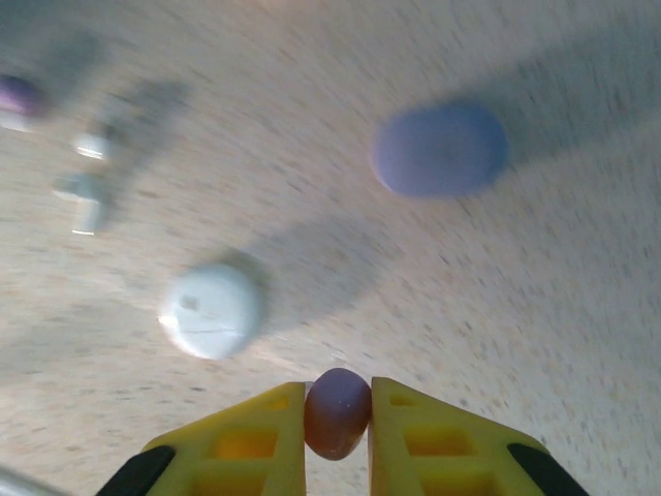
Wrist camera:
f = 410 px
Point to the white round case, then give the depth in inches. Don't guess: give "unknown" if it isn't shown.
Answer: column 212, row 310, 8 in
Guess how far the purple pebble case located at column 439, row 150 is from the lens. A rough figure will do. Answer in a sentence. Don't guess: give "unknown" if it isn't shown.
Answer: It's roughly 7 in from the lens.
